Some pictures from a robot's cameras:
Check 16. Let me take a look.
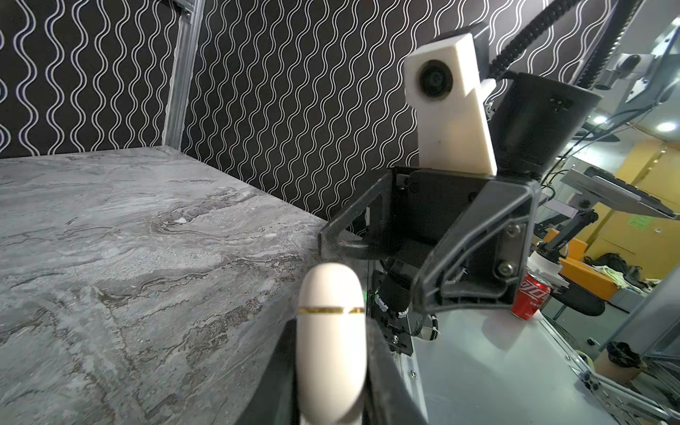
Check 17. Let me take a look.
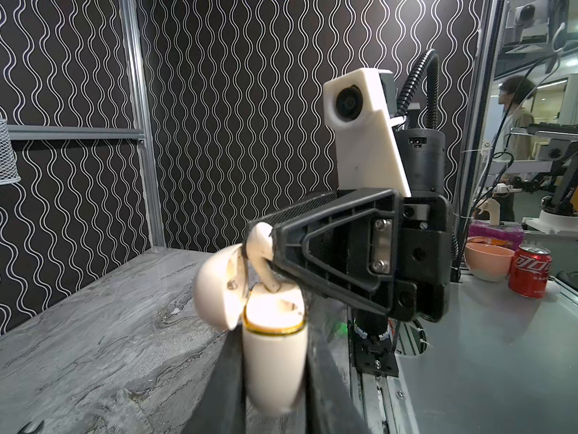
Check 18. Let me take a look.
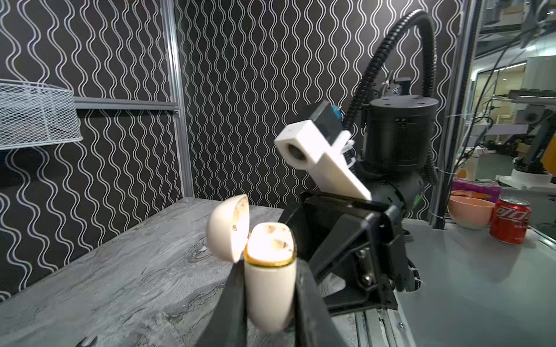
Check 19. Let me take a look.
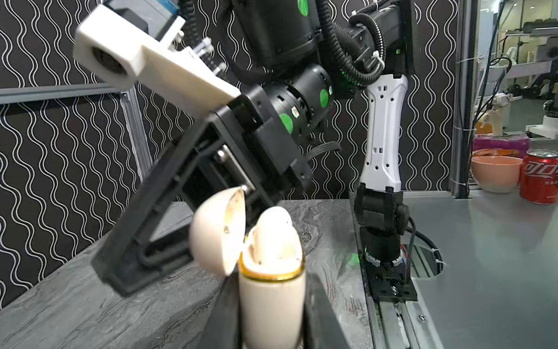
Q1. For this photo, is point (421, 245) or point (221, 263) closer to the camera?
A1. point (221, 263)

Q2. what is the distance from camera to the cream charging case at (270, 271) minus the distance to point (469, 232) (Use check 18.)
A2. -0.542 m

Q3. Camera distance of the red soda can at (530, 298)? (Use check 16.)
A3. 0.635 m

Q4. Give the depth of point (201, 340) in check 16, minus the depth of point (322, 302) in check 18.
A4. 0.221 m

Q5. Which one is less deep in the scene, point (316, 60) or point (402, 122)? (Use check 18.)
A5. point (402, 122)

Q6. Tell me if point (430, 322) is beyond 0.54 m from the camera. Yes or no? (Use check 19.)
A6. no

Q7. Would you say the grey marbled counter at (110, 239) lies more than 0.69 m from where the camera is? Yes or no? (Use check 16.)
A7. no

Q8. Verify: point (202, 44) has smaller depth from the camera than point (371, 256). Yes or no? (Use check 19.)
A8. yes

